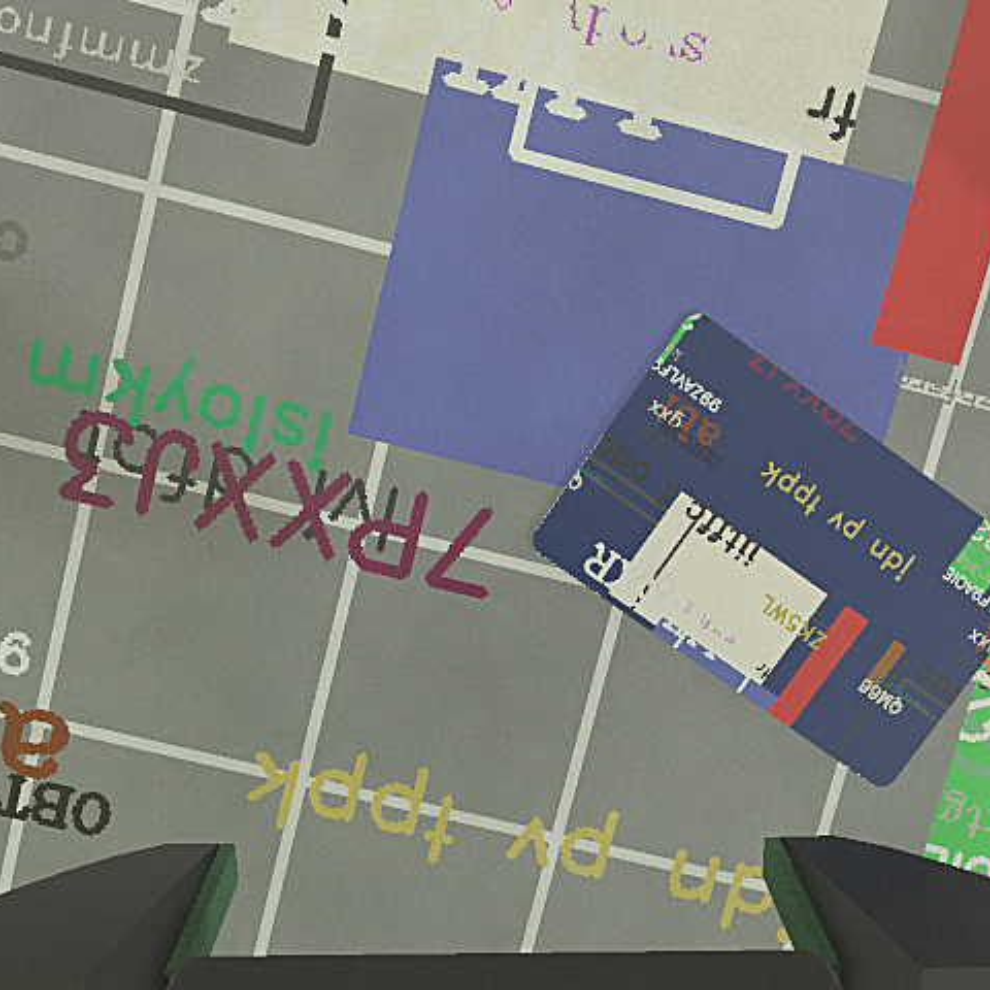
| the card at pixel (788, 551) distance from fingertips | 0.082 m |
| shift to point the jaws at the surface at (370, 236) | 0.023 m to the left, 0.089 m up |
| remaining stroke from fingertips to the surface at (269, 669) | 0.046 m |
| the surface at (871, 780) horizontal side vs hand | right |
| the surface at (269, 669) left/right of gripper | left |
